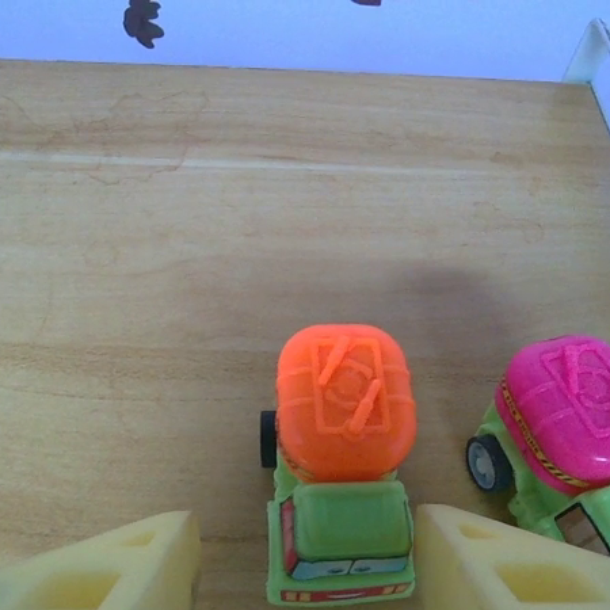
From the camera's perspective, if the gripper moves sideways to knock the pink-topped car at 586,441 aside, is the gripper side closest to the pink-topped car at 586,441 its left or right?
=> Right
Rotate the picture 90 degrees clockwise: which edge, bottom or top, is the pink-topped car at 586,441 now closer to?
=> Bottom
